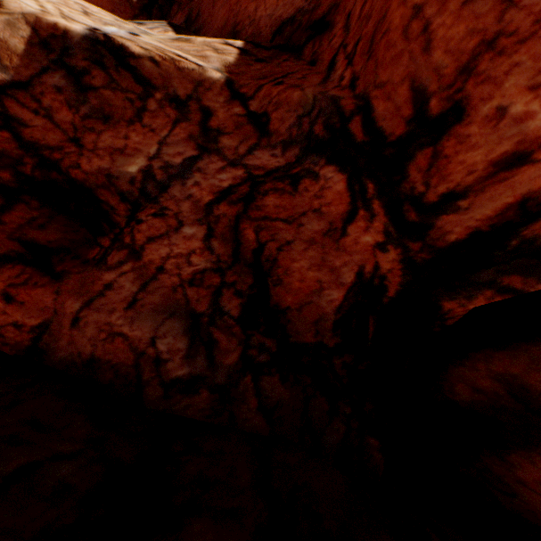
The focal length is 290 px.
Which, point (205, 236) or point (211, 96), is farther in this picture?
point (211, 96)

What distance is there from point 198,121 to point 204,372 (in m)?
4.29

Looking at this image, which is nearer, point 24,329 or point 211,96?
point 24,329

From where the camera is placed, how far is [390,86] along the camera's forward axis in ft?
13.7

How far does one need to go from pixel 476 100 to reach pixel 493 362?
472 cm

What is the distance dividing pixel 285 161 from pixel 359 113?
1376 mm

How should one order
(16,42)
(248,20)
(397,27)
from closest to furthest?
(397,27) < (16,42) < (248,20)

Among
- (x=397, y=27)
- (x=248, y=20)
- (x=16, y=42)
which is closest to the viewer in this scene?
(x=397, y=27)

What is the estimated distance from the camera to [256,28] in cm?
756

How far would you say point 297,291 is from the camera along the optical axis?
4941 millimetres

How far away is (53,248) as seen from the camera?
16.6 feet

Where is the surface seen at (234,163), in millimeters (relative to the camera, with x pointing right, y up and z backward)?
(-631, 1870, -5027)

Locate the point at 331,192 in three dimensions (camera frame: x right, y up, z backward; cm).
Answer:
(101, 129, -481)

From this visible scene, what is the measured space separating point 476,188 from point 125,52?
589 cm

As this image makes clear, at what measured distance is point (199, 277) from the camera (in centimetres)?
467

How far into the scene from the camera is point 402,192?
4.46 metres

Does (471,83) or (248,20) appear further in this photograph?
(248,20)

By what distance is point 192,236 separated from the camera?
15.6ft

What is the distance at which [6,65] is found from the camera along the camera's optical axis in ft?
14.2

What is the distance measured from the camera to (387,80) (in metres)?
4.20

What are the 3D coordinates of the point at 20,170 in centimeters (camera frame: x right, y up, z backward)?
(-400, 160, -455)

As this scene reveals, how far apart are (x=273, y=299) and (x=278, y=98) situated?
11.7 ft

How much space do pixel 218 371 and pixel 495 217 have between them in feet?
14.6
